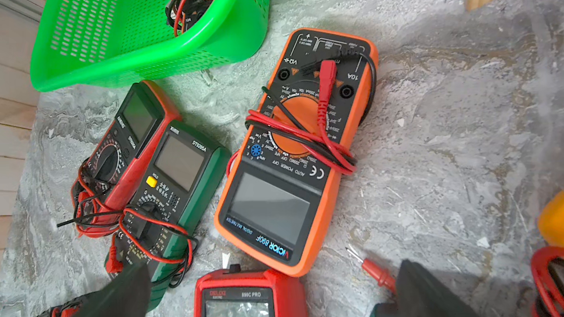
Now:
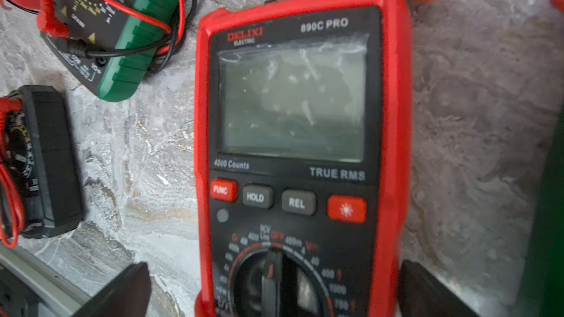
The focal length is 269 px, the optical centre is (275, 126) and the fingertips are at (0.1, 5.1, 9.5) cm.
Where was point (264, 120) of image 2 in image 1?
out of view
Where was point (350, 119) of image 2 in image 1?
out of view
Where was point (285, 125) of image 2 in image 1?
out of view
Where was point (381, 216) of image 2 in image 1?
out of view
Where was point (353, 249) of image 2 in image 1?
out of view
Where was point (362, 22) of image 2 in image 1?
[265, 296]
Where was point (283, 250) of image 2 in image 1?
out of view
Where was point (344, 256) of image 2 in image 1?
out of view
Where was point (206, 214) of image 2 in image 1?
out of view
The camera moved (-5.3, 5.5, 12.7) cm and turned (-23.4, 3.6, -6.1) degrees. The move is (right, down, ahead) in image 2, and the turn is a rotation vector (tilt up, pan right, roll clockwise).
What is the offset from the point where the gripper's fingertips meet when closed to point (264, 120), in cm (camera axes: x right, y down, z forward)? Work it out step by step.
Match in image 1: out of view, so can't triangulate
Estimated depth ≈ 9.7 cm
Right of the camera = (x − centre x) × depth / focal length = (264 − 275) × 9.7 / 269 = -0.4 cm
Down from the camera = (y − centre y) × depth / focal length = (120 − 126) × 9.7 / 269 = -0.2 cm
From the fingertips = (right, down, depth) − fingertips = (-0.4, -0.2, 9.7) − (0.1, 5.1, 9.5) = (-0.5, -5.3, 0.2) cm
If I closed now, would that point be between the fingertips? no
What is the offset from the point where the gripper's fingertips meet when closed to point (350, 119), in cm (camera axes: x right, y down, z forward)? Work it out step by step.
Match in image 1: out of view, so can't triangulate
Estimated depth ≈ 8.4 cm
Right of the camera = (x − centre x) × depth / focal length = (350 − 275) × 8.4 / 269 = 2.3 cm
Down from the camera = (y − centre y) × depth / focal length = (119 − 126) × 8.4 / 269 = -0.2 cm
From the fingertips = (right, down, depth) − fingertips = (2.3, -0.2, 8.4) − (0.1, 5.1, 9.5) = (2.2, -5.3, -1.1) cm
If I closed now, would that point be between the fingertips? no
